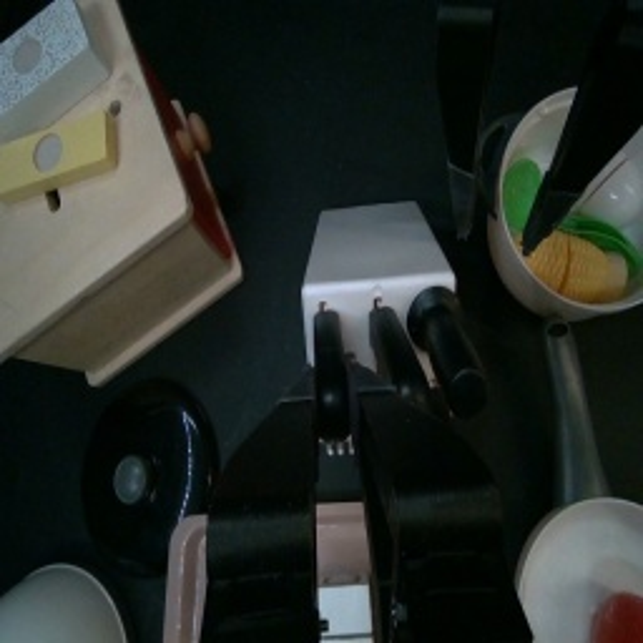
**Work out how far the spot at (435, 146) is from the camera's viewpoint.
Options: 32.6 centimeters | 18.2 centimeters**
32.6 centimeters

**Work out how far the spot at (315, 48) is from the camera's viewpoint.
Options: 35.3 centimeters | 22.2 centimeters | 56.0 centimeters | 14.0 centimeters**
35.3 centimeters

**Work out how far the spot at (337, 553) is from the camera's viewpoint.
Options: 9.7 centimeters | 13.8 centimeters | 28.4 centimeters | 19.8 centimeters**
28.4 centimeters

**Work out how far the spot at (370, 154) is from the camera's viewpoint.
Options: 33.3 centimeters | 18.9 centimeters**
33.3 centimeters

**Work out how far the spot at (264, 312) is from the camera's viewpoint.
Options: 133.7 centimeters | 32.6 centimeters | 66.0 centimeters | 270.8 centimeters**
32.6 centimeters

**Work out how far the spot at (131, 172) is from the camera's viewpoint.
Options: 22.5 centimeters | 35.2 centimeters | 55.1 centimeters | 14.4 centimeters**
22.5 centimeters

